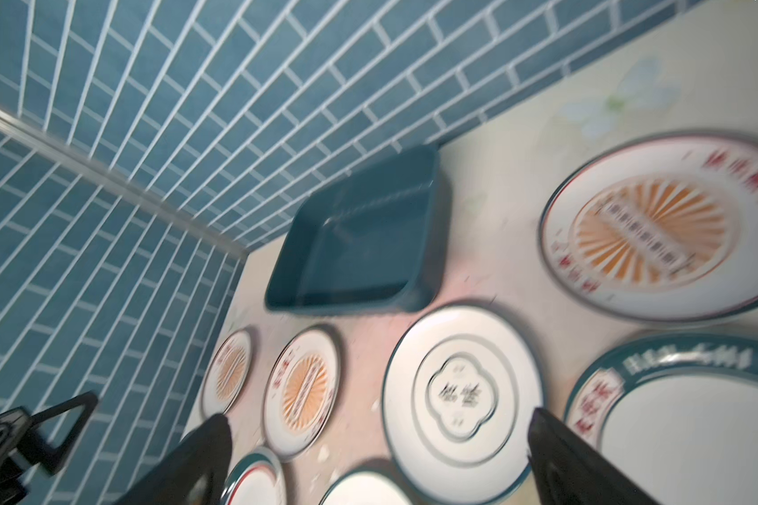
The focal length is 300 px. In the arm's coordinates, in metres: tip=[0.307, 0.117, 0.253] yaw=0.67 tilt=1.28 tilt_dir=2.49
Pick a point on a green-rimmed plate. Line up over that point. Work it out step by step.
Green-rimmed plate: pixel (681, 405)
Where the gripper would land: (570, 488)
Offset right in the picture ≈ 0.091 m
Offset up in the picture ≈ 0.040 m
Picture right, in the arm's axes = (cos(yaw), sin(yaw)) = (cos(0.67), sin(0.67)) = (0.784, 0.621)
Picture up, in the arm's axes = (-sin(yaw), cos(yaw)) = (-0.621, 0.784)
Move = offset right × picture right + offset up × picture up = 0.091 × (0.784, 0.621) + 0.040 × (-0.621, 0.784) = (0.047, 0.088) m
Goal = tip + move = (0.307, 0.117) + (0.047, 0.088) = (0.354, 0.205) m
Length of the move = √(0.047² + 0.088²) = 0.100 m
Lined up before the move (within 0.02 m)? 0.100 ≥ 0.02, so no
